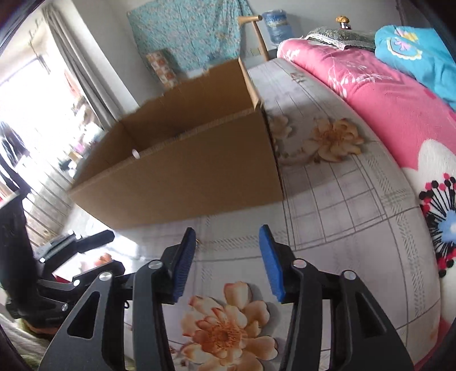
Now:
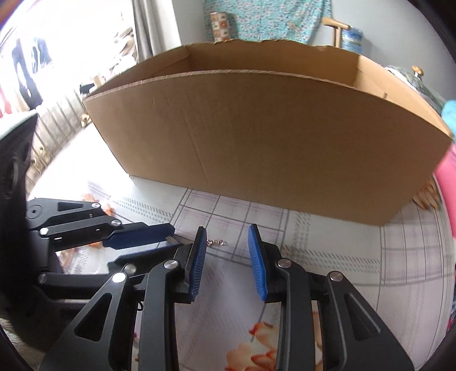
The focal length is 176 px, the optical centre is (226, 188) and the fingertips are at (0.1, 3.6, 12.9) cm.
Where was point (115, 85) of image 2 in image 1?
[85, 178]
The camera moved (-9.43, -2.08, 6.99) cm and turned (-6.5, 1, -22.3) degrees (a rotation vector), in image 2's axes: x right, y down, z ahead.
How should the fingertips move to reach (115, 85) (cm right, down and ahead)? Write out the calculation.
In image 1: (85, 178)
Lens distortion: too large to triangulate
Depth by eye ≈ 14.4 cm
Right of the camera ≈ -12.6 cm
Down from the camera ≈ -11.7 cm
Offset = (right, down, depth) − fingertips = (-12.6, -11.7, 14.4) − (0.1, 3.6, 12.9) = (-12.7, -15.3, 1.5) cm
Between the fingers? no
